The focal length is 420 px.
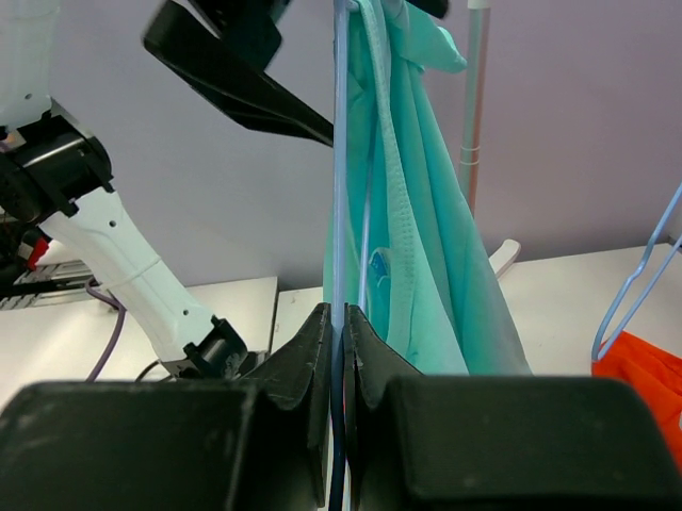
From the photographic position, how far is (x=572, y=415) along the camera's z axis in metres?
0.031

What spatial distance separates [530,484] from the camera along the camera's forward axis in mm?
29

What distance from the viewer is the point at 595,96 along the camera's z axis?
62.9 centimetres

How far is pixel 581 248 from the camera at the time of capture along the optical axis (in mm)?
788

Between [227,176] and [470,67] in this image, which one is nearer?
[470,67]

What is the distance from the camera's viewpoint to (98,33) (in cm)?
55.9

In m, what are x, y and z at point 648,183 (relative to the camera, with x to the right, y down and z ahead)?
(0.538, -0.121, 0.717)

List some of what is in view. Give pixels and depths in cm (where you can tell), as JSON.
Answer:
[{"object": "hanger", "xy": [339, 191]}, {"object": "orange shirt", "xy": [656, 385]}, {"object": "rack pole", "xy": [476, 106], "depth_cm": 47.7}, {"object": "t-shirt", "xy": [426, 224]}]

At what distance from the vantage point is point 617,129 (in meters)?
0.660

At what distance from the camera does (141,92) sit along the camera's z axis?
602 millimetres

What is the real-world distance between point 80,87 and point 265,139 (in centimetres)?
27.1

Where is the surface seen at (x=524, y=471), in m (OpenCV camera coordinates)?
(0.013, 0.015, 0.029)

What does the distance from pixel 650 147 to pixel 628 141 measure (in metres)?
0.043

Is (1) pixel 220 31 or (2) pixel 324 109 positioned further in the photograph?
(2) pixel 324 109

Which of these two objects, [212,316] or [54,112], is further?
[212,316]

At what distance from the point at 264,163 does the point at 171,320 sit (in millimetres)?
319

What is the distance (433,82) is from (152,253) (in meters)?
0.450

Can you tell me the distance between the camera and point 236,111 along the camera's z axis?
22.9 cm
